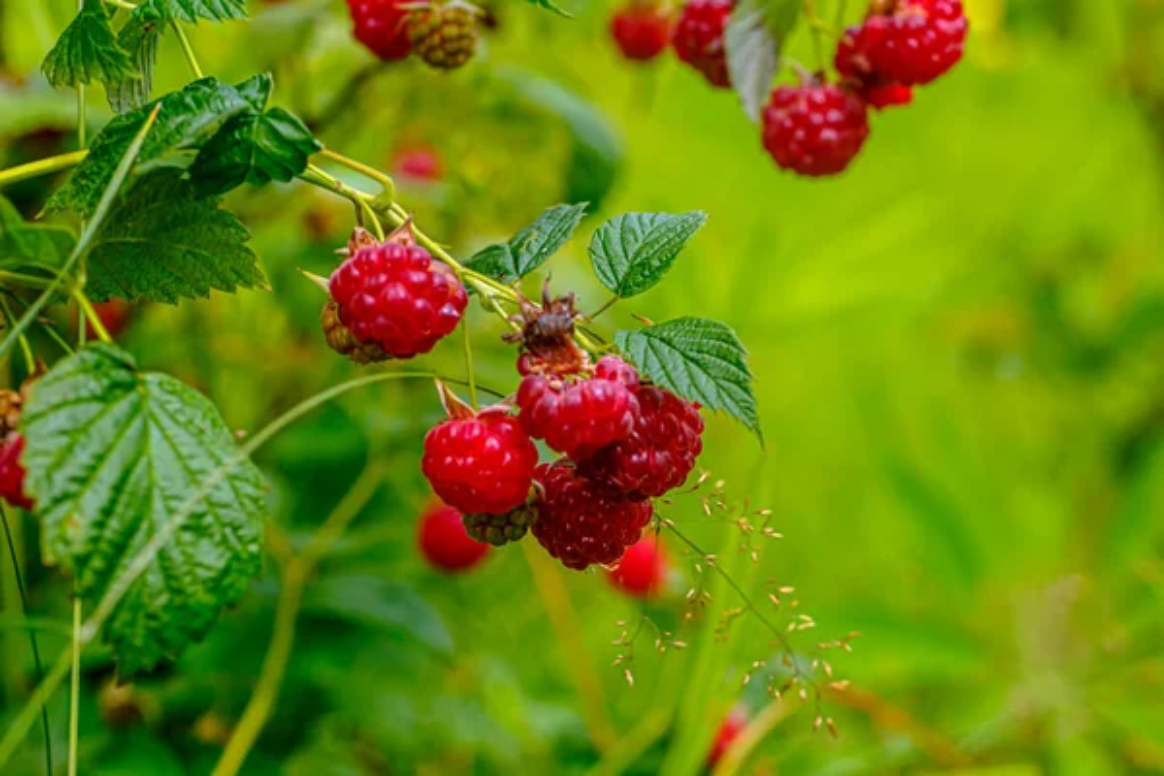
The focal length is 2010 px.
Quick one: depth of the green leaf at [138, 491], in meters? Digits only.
0.261
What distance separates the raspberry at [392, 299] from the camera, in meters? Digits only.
0.280
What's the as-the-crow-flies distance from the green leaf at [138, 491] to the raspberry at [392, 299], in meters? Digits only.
0.045
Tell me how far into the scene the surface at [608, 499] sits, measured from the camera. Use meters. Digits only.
0.294
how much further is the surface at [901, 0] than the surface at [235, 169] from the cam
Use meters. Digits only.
0.119
